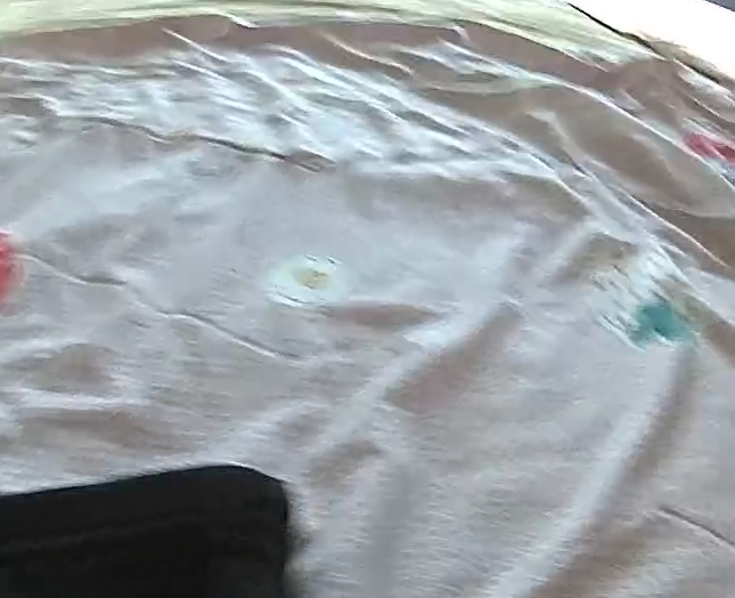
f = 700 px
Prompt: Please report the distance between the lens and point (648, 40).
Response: 0.800 m

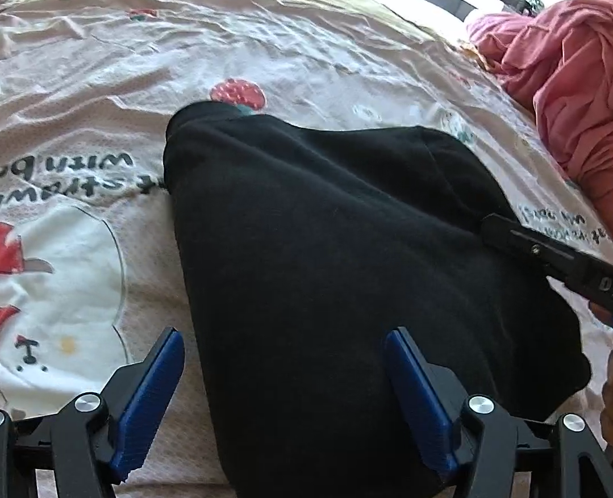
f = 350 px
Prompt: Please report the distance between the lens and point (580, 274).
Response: 0.128 m

